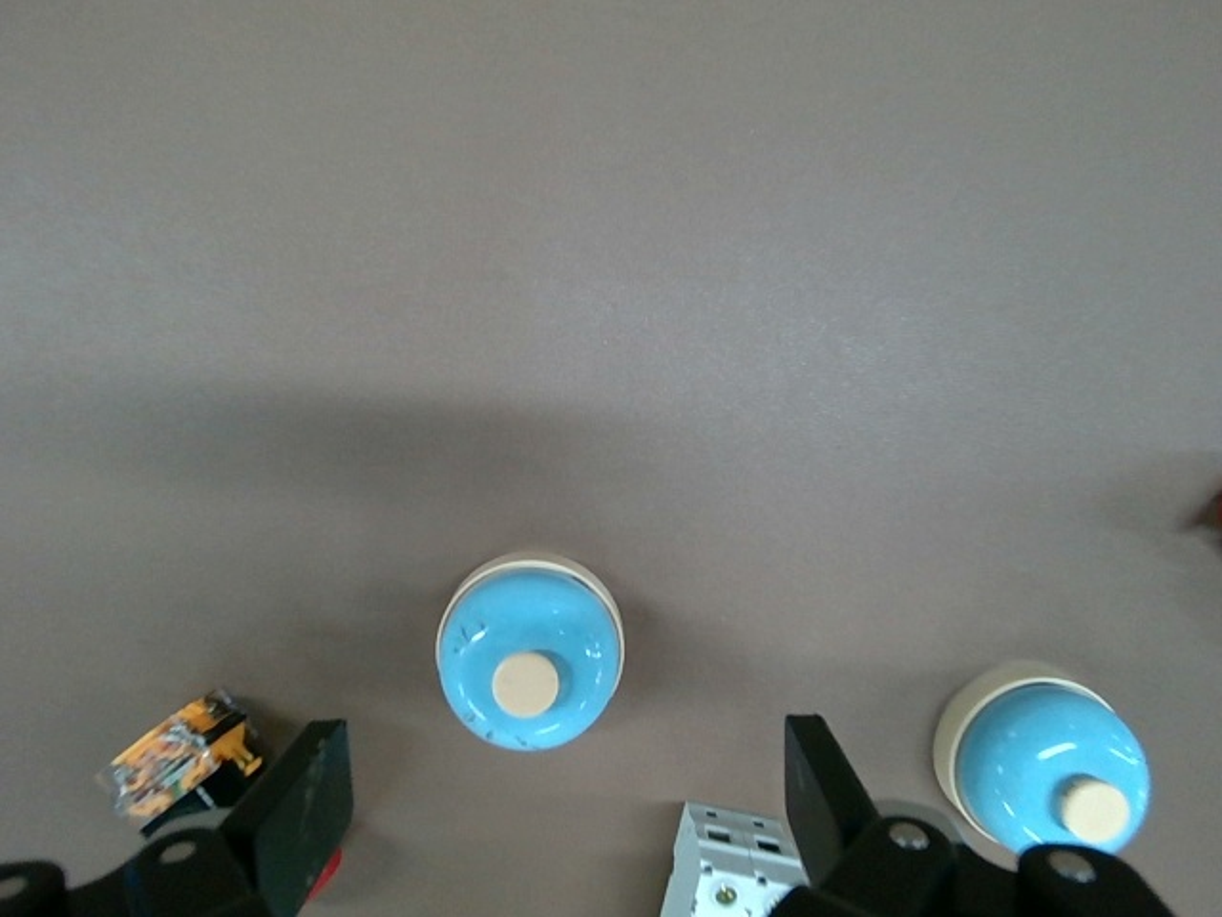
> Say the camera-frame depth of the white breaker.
23.0 cm
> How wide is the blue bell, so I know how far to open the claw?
6.0 cm
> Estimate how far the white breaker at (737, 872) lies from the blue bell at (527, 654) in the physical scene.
9.6 cm
